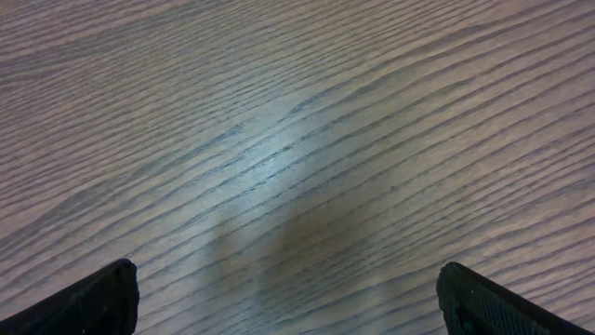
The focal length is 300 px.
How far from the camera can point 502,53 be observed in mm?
192

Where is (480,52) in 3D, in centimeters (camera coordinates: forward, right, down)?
(19.2, 11.9, -7.3)

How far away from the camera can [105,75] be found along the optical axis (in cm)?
19.2

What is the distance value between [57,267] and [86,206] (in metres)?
0.040

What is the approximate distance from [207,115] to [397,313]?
0.166m

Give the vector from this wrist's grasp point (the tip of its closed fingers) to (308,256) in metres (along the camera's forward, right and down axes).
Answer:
(0.087, 0.008, 0.019)

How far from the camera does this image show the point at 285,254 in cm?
18.1

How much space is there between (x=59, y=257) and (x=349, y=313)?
0.585ft

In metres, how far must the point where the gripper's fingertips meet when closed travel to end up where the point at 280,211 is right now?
0.090

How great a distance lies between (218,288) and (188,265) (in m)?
0.022

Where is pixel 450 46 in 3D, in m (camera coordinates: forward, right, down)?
(0.193, 0.100, -0.077)

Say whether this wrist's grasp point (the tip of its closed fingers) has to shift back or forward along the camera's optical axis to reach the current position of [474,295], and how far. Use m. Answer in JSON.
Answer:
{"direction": "back", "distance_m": 0.018}

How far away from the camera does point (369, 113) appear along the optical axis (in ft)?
0.620

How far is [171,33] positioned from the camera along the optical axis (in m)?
0.195

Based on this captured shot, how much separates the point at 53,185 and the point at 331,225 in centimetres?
17.4

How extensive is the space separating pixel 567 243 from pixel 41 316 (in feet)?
0.816

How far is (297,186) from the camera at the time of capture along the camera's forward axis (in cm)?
18.5

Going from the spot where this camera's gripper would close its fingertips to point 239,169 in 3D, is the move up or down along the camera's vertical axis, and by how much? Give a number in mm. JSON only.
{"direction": "up", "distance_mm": 33}

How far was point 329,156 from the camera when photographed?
0.612 ft

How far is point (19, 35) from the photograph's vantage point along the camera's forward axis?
19.5 centimetres

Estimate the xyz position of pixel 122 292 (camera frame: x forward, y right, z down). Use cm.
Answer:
(8.5, -4.9, 3.6)

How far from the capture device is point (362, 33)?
194 millimetres
